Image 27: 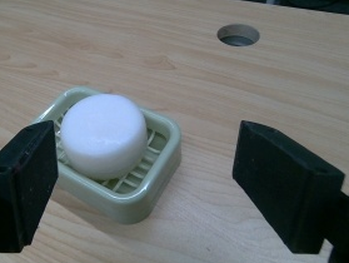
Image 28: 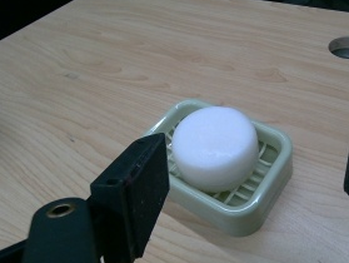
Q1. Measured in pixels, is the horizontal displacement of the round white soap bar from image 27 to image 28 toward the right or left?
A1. Right.

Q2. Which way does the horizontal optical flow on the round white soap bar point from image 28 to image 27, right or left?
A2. Left.

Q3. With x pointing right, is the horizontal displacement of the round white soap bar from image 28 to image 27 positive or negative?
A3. Negative.

